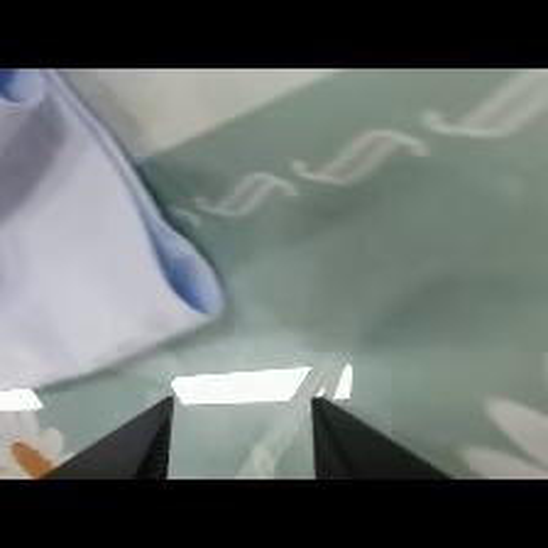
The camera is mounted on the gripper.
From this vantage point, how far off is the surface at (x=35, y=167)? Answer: 8.0 in.
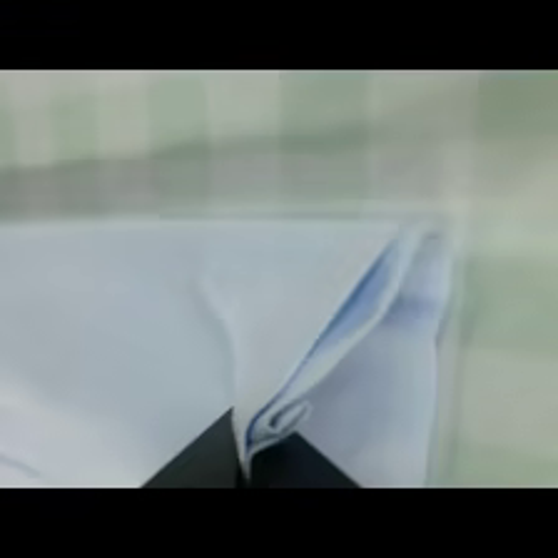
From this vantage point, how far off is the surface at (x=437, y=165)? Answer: 8.1 in.
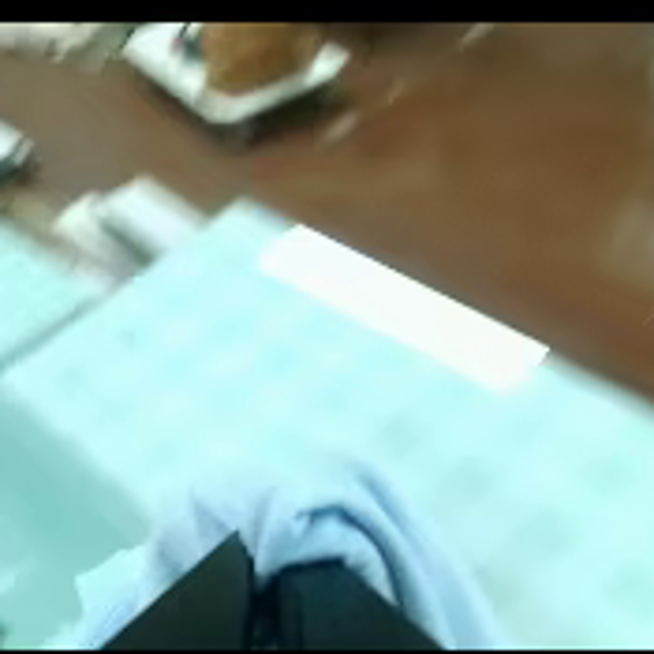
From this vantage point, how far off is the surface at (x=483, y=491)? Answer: 27.1 in.
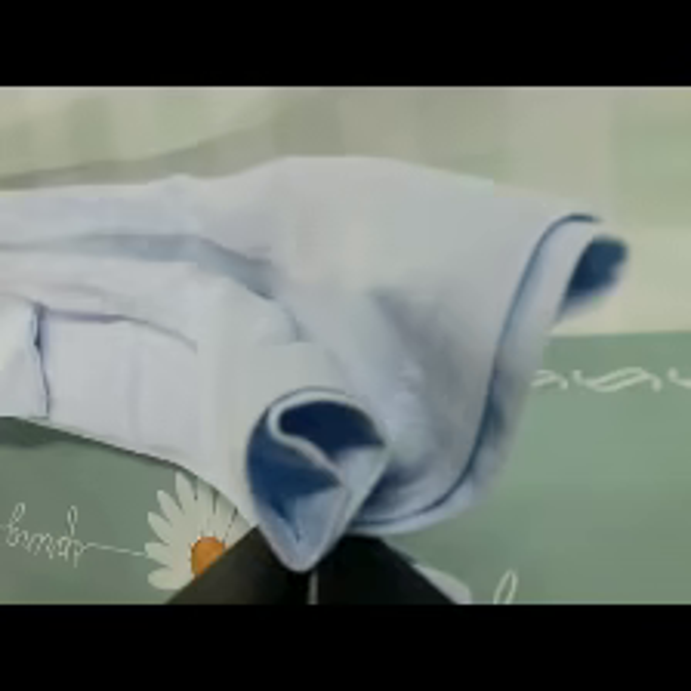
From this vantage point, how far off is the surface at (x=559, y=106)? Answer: 10.9 in.
